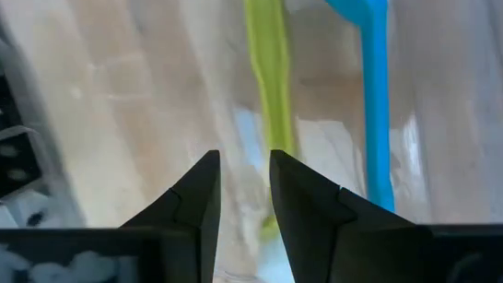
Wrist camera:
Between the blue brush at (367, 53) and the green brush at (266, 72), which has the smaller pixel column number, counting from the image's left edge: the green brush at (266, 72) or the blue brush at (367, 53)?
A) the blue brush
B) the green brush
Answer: B) the green brush
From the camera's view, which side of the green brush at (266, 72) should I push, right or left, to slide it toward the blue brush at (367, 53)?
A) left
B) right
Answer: A) left
